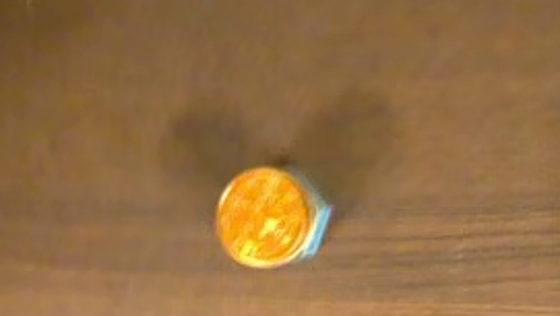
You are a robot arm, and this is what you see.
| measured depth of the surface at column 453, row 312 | 30.8 centimeters |
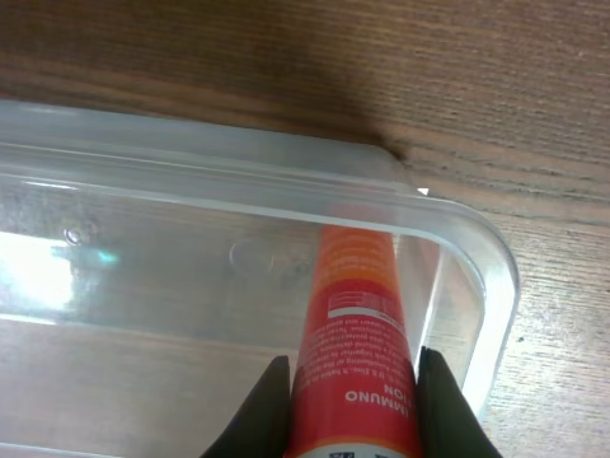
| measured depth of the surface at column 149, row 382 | 24.0 centimeters |
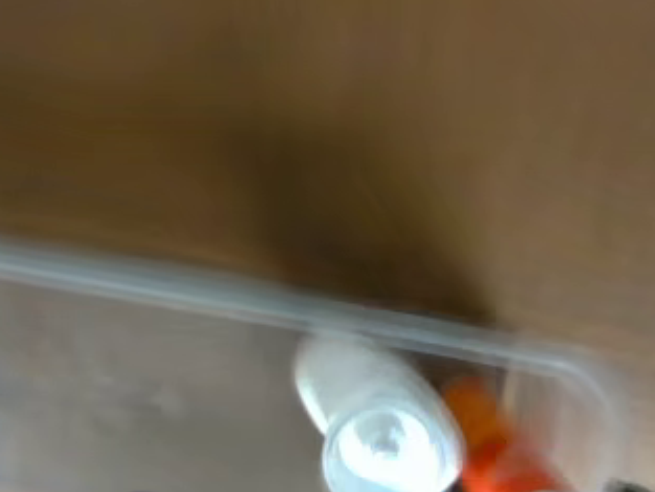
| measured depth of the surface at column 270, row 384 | 29.9 centimeters |
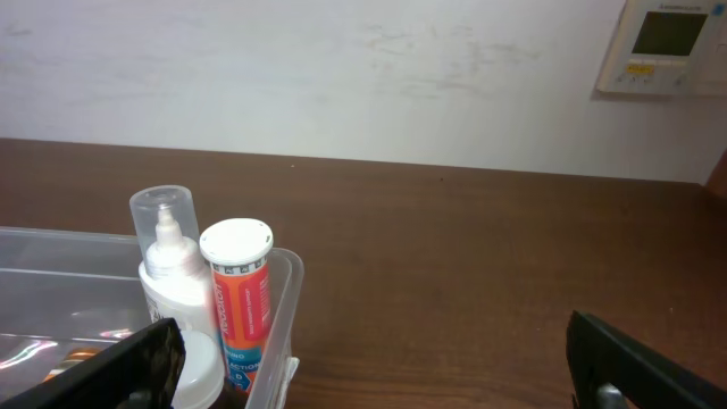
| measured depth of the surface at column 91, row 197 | 47.6 centimeters |
